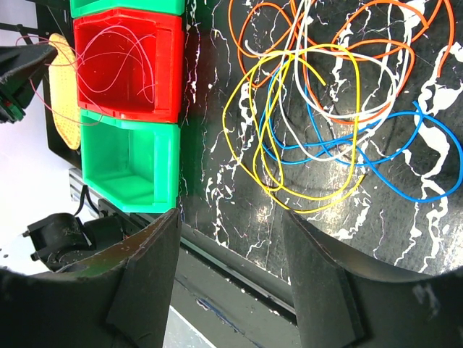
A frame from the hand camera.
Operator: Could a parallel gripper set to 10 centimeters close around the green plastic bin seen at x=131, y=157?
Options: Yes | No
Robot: No
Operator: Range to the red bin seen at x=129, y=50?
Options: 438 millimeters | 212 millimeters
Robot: 438 millimeters
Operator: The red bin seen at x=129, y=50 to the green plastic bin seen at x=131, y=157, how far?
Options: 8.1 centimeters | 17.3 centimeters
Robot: 17.3 centimeters
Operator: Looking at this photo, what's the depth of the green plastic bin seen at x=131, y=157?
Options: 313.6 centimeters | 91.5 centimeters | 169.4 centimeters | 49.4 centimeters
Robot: 49.4 centimeters
